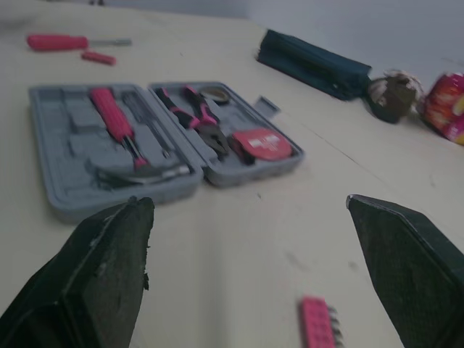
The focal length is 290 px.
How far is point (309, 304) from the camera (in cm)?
19.7
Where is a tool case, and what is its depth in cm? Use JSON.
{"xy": [76, 146], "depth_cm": 26.1}
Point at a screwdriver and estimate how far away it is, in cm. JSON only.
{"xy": [38, 41], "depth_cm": 42.1}
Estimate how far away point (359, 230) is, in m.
0.094
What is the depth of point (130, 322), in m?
0.074
